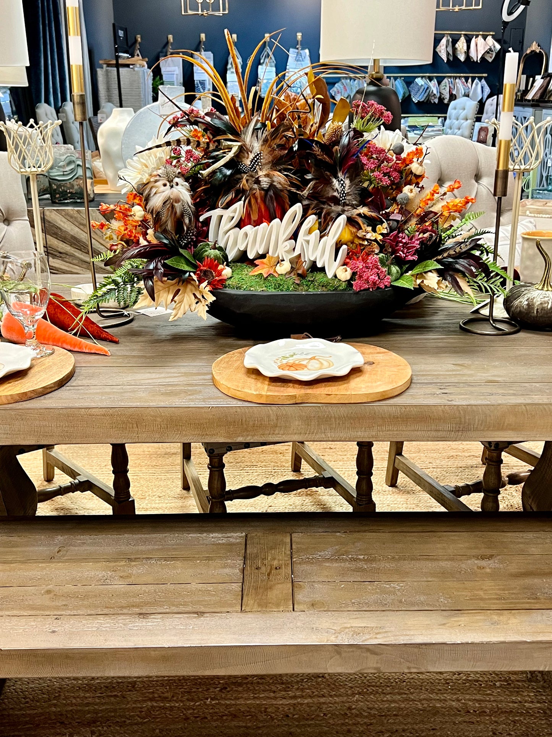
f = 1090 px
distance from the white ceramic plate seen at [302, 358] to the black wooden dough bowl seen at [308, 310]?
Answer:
Straight line: 0.17 meters.
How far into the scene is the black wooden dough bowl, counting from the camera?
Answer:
About 2.27 meters.
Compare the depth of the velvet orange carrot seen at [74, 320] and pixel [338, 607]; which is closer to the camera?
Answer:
The closer one is pixel [338, 607].
